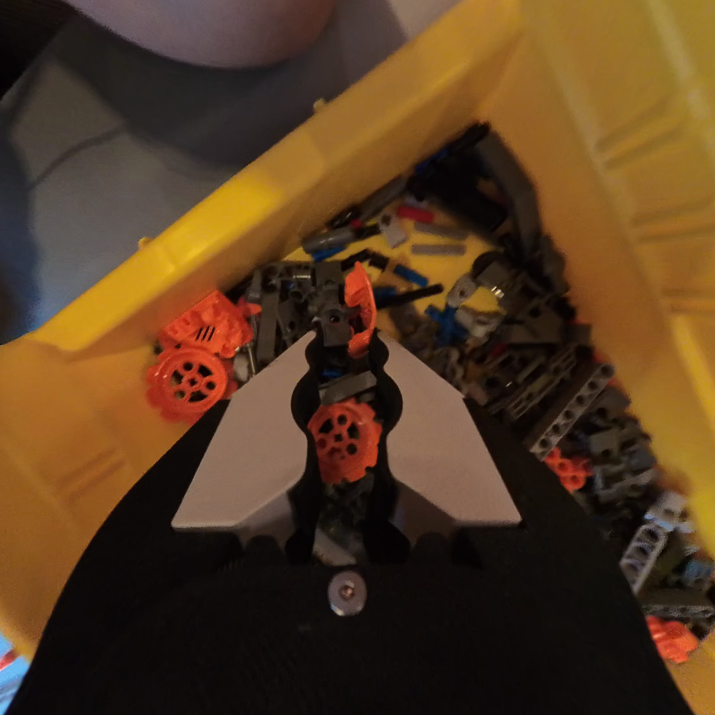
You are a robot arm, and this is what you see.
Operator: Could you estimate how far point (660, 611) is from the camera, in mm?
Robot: 152 mm
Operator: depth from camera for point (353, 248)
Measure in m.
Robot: 0.152 m
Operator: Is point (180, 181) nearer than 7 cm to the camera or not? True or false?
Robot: False
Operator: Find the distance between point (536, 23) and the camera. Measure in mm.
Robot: 91 mm
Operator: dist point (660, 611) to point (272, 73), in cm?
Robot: 29.5 cm
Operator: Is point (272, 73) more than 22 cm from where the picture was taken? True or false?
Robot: False
